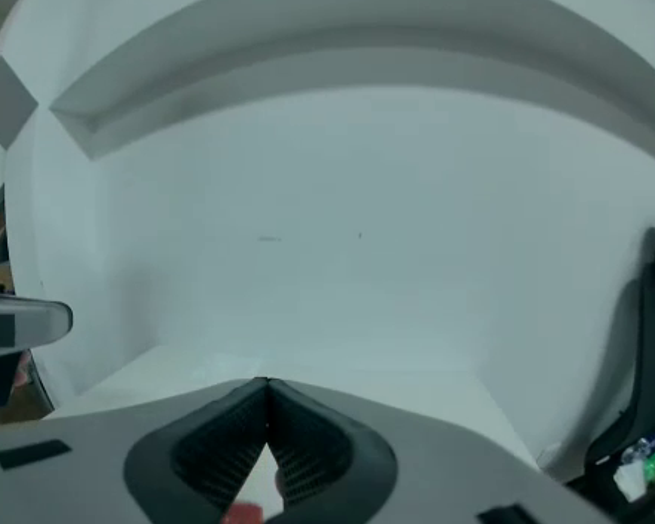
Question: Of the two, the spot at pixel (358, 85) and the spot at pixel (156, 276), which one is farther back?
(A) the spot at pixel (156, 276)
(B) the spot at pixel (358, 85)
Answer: A

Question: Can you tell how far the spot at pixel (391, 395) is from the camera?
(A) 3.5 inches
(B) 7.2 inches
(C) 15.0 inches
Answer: C

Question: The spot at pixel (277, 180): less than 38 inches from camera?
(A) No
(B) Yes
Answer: B

